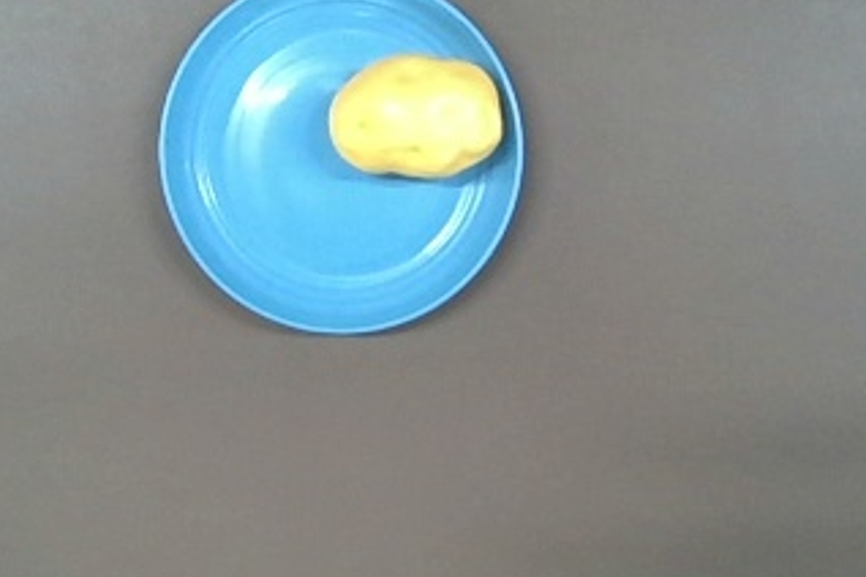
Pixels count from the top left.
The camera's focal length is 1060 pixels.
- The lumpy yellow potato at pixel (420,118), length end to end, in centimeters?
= 9
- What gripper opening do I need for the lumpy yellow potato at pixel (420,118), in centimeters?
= 6
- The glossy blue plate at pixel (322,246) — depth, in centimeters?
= 59
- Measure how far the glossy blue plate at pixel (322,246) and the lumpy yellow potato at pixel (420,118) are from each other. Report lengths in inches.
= 4
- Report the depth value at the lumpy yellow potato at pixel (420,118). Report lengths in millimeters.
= 542
